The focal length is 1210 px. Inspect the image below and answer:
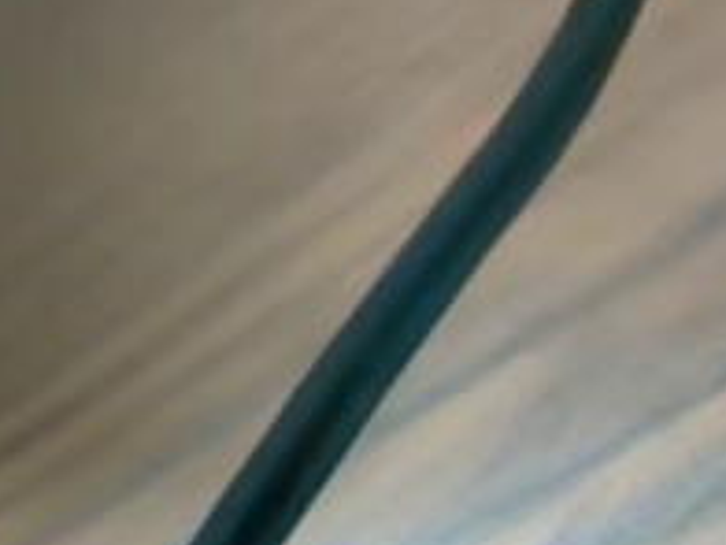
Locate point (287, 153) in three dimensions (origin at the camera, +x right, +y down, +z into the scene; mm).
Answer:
(-11, -16, 169)

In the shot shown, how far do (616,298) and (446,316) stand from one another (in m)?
0.023

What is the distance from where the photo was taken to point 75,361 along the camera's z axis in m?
0.161

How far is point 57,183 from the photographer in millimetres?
163

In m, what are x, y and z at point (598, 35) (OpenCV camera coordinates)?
(0.030, -0.031, 0.177)

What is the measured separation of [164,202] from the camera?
166 millimetres

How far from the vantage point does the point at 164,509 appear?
16.2 centimetres

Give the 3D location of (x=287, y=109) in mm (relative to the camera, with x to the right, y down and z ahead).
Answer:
(-11, -22, 169)

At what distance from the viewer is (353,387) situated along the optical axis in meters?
0.166

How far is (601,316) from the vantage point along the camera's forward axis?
174 millimetres

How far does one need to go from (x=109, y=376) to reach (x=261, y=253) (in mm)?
27

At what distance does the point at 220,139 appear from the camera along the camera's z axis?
0.550 feet

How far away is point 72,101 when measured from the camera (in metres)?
0.165

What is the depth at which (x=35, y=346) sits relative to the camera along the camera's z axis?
16.1 centimetres
